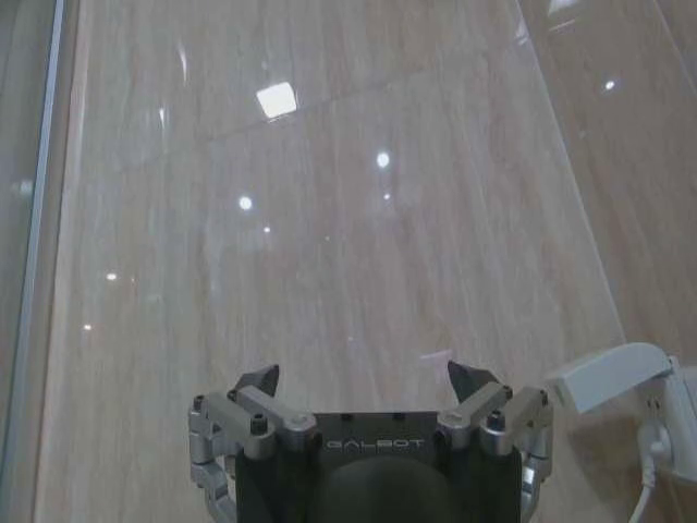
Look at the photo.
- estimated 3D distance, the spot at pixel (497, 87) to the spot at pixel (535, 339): 34.5 cm
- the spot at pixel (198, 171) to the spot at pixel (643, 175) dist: 73.6 cm
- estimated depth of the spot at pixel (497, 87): 64.5 cm
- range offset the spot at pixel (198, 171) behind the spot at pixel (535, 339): 18.9 cm
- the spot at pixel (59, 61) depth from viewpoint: 85.3 cm
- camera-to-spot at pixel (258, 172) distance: 69.8 cm
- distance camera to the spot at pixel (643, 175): 43.1 cm
